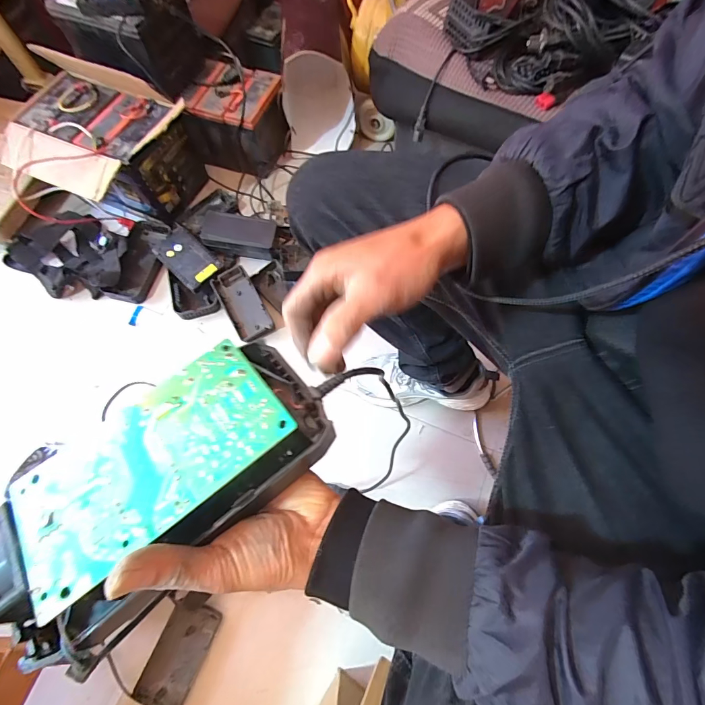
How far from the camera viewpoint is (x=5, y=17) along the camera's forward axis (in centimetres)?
86.0

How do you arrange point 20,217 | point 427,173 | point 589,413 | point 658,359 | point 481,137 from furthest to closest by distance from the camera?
point 20,217
point 481,137
point 427,173
point 589,413
point 658,359

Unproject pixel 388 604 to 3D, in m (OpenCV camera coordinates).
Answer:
(0.021, 0.150, 0.227)

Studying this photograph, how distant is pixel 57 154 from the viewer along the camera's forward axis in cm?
79.4

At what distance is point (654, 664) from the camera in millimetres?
194

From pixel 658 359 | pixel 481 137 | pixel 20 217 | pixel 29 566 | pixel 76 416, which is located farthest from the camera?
pixel 20 217

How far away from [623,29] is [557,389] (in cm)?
57.5

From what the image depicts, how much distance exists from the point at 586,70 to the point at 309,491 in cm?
71.5

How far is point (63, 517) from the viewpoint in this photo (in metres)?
0.218

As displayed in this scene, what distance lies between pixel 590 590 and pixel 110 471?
0.950ft

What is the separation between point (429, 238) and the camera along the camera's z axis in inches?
10.48

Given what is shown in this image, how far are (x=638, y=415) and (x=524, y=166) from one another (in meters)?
0.224

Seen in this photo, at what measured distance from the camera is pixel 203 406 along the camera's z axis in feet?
0.798

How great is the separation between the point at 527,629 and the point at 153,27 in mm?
1083

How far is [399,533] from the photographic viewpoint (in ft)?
0.813

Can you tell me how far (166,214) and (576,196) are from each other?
0.916 m

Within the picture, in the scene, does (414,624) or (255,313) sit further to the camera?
(255,313)

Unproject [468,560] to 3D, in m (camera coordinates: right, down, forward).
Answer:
(0.071, 0.127, 0.233)

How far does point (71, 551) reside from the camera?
0.207m

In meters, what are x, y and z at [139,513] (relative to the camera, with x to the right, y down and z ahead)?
(-0.120, 0.091, 0.214)

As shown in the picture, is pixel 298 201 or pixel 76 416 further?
pixel 76 416

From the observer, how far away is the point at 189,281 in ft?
2.781

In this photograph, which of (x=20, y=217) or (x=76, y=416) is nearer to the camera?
(x=76, y=416)
